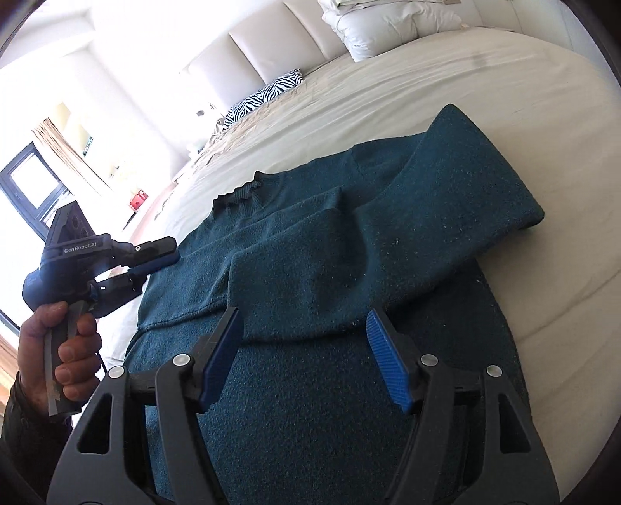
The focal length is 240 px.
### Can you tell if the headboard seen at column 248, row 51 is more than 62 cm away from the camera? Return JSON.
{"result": true}

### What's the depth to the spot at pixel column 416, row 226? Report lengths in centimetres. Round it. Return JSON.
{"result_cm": 15}

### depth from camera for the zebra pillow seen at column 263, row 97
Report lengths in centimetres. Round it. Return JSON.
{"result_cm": 125}

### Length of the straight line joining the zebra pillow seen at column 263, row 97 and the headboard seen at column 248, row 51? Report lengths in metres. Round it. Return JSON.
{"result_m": 0.46}

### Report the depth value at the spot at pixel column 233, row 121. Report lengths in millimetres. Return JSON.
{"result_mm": 1362}

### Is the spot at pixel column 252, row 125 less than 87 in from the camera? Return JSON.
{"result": true}

